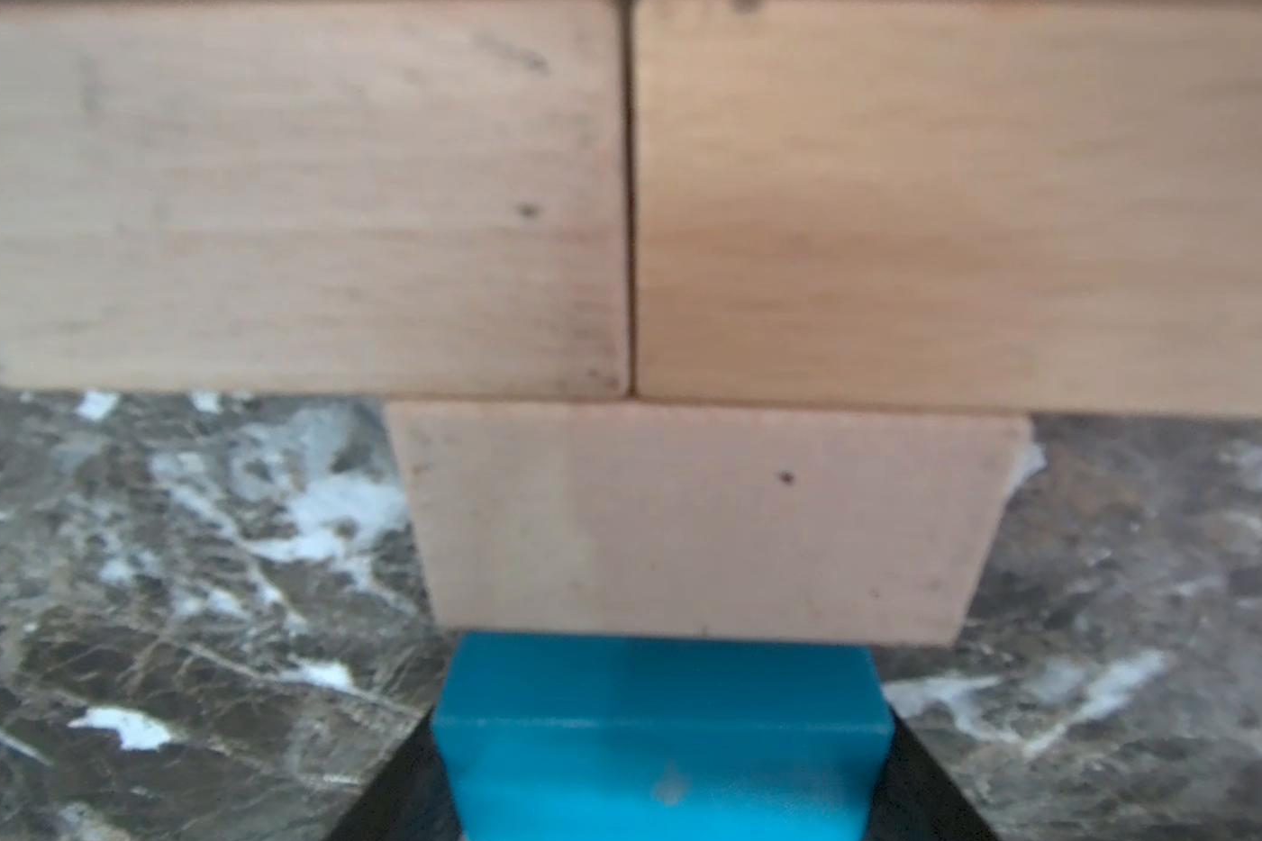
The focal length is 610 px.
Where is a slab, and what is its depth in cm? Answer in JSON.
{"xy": [186, 194], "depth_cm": 4.7}
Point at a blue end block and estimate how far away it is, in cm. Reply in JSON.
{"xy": [612, 745], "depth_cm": 7.8}
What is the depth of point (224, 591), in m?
0.090
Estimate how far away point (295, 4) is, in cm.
4.1
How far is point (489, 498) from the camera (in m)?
0.061
